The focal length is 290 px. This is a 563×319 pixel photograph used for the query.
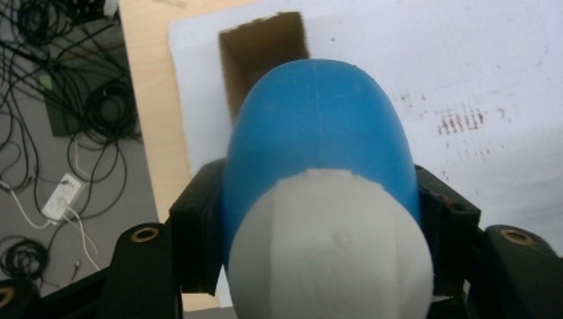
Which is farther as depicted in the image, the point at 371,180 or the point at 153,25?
the point at 153,25

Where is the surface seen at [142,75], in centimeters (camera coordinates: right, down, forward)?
(-25.6, -15.6, 52.8)

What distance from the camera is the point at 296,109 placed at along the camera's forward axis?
7.0 centimetres

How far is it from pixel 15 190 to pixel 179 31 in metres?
1.348

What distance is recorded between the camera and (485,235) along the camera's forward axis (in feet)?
0.217

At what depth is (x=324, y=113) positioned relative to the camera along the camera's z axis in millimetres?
68

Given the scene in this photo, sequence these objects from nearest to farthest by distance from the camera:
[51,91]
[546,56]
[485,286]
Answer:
[485,286] → [546,56] → [51,91]

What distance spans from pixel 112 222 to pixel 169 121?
0.967 metres

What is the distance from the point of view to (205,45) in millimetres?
503

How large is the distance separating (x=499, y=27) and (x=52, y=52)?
1.591m

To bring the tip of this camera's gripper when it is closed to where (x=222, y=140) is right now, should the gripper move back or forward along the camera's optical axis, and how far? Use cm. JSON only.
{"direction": "forward", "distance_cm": 38.7}

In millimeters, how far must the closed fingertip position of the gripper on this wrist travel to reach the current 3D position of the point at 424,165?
416

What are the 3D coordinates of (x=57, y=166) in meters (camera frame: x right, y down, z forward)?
(-0.998, 0.030, 1.273)

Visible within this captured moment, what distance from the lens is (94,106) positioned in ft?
4.035

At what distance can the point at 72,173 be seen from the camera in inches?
49.90

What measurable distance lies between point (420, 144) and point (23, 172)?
5.322 feet

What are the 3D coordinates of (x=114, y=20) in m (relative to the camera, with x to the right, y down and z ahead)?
(-0.712, -0.594, 1.218)

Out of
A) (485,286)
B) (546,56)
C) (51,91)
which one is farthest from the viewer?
(51,91)

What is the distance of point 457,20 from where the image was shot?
1.503 feet

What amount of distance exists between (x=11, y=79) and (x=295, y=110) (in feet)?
5.773

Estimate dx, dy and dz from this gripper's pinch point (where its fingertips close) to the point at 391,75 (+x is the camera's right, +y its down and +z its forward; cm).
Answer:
(16.9, -14.6, 35.5)

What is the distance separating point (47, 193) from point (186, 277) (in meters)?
1.588

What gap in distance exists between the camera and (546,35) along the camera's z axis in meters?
0.446

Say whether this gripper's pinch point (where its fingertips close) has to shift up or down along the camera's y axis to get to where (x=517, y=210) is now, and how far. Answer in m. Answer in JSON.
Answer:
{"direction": "down", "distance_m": 0.073}

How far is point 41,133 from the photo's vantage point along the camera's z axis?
1.280 m

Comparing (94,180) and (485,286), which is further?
(94,180)

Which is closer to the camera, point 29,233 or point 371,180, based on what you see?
point 371,180
